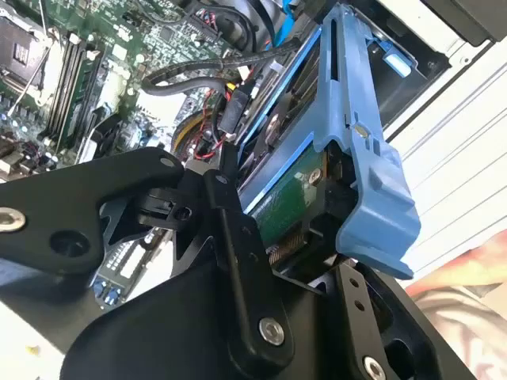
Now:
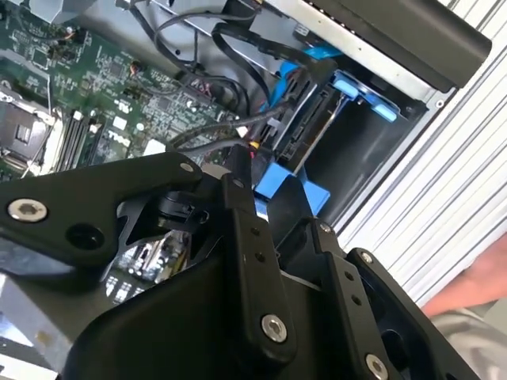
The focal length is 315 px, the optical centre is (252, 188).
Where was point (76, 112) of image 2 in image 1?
[72, 35]
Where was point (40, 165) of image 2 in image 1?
[40, 89]
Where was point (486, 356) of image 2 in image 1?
[475, 334]
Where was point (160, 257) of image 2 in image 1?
hidden
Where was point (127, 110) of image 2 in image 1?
[127, 38]
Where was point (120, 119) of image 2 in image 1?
[120, 48]
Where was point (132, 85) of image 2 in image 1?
[133, 8]
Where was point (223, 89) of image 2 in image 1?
[232, 24]
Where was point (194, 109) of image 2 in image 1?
[198, 44]
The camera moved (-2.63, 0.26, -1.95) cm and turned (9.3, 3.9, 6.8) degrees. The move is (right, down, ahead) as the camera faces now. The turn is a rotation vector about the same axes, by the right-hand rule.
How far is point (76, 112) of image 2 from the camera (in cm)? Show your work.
Same point in image 1: (72, 35)
Lens distortion: small
Corrected for the turn = (72, 35) rotated by (-9.3, -3.9, -6.8) degrees = (40, 112)
Disparity in x = 40 - 76 = -36 px
Pixels from centre = 40 - 252 = -212 px
Depth = (focal length · move right - pixels from centre · move ahead) / disparity = (315 · (-2.63) - (-212) · (-1.95)) / (-36) = (-828.45 - 413.4) / (-36) = -1241.85 / (-36) = 34.5 cm
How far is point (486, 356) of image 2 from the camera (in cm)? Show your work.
Same point in image 1: (475, 334)
Lens distortion: small
Corrected for the turn = (475, 334) rotated by (-9.3, -3.9, -6.8) degrees = (480, 364)
Disparity in y = 364 - 356 = 8 px, too small to triangulate
Depth ≈ 61.1 cm
